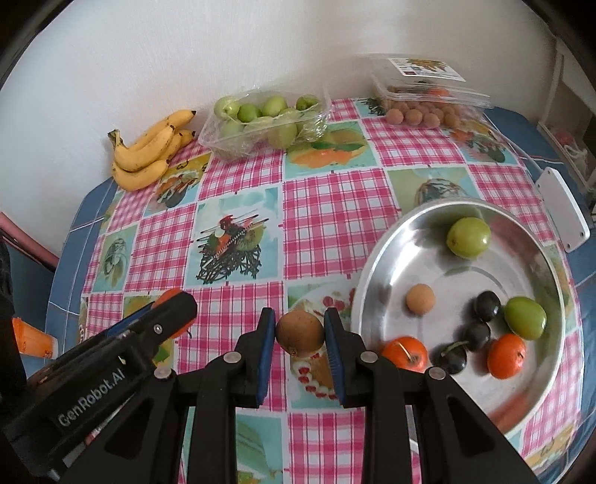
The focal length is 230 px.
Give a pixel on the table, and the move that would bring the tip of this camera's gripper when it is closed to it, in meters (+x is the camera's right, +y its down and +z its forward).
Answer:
(327, 209), offset (0.032, -0.086, 0.110)

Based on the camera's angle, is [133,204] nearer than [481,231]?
No

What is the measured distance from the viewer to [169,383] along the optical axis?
0.199ft

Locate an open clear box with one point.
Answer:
[428, 91]

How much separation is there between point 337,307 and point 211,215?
0.192 metres

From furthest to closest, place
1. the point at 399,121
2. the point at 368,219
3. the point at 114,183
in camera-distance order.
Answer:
the point at 114,183, the point at 399,121, the point at 368,219

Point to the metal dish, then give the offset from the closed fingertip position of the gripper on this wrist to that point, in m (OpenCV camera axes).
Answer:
(376, 261), offset (0.061, -0.032, 0.043)

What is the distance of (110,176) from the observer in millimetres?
453

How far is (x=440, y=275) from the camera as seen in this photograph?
0.183m

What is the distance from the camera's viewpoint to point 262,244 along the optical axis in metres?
0.240

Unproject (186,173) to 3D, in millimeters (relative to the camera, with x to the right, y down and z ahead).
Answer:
(-186, -139, 337)

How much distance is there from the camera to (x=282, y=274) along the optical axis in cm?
22.1

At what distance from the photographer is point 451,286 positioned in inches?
6.95

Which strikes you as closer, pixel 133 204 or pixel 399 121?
pixel 399 121

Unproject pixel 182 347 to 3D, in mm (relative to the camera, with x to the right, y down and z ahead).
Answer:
(-124, 99, 211)

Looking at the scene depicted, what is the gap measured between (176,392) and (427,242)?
22.2 centimetres

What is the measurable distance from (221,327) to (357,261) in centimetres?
14.8

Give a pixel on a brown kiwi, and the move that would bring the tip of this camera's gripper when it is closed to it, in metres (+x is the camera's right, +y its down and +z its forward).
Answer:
(300, 333), offset (0.000, 0.002, -0.021)

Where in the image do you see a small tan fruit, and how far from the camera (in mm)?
(420, 298), 163 mm

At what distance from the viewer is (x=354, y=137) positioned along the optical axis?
282 millimetres

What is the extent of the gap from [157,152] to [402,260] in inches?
16.05

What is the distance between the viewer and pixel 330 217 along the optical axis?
0.234 m
